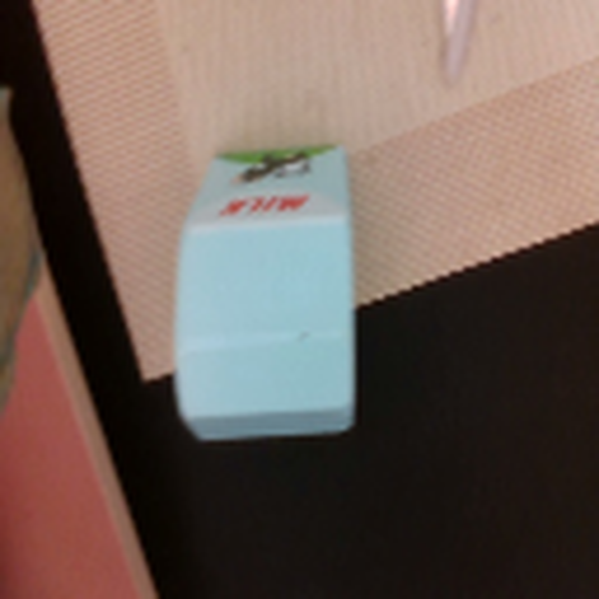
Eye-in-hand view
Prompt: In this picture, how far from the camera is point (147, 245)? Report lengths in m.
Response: 0.230

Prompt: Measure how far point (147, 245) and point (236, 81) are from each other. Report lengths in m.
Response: 0.061

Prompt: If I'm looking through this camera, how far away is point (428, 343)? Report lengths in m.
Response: 0.242

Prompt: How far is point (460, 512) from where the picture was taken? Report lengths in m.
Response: 0.265

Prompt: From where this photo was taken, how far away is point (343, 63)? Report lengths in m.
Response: 0.211

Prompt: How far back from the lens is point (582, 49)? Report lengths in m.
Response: 0.207

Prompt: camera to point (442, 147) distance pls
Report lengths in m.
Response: 0.218

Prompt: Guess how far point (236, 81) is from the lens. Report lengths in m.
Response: 0.213

